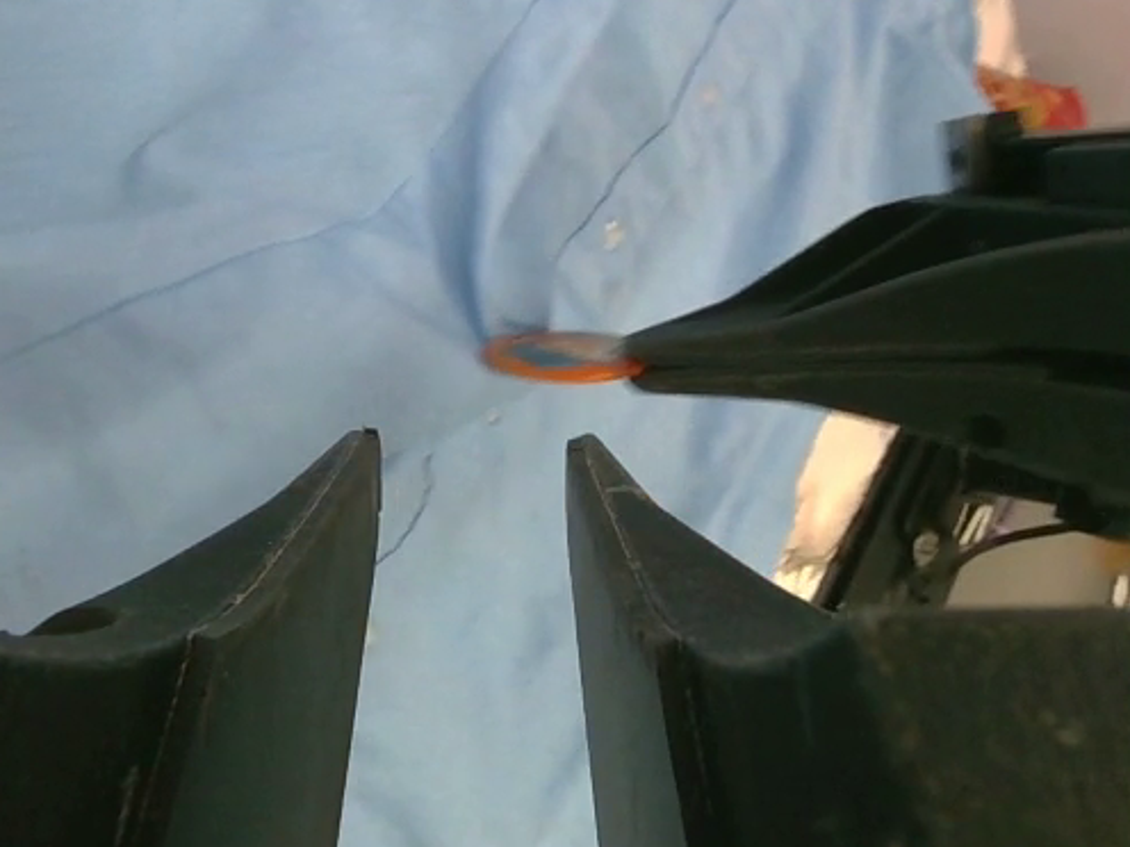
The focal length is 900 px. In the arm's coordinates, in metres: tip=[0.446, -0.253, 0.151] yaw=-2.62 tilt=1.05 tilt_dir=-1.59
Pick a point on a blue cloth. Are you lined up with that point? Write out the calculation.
Blue cloth: pixel (201, 108)
Spot straight below the gripper: (184, 398)
Error right in the picture ≈ 0.006 m
Error up in the picture ≈ 0.078 m
Picture right, in the arm's axes = (cos(yaw), sin(yaw)) = (cos(-2.62), sin(-2.62)) = (-0.867, -0.498)
Picture up, in the arm's axes = (-sin(yaw), cos(yaw)) = (0.498, -0.867)
Move = error right × picture right + error up × picture up = 0.006 × (-0.867, -0.498) + 0.078 × (0.498, -0.867) = (0.034, -0.071) m
Goal = tip + move = (0.446, -0.253) + (0.034, -0.071) = (0.480, -0.324) m
Distance to move = √(0.034² + (-0.071)²) = 0.079 m
Lined up (within 0.02 m)? 0.079 ≥ 0.02, so no
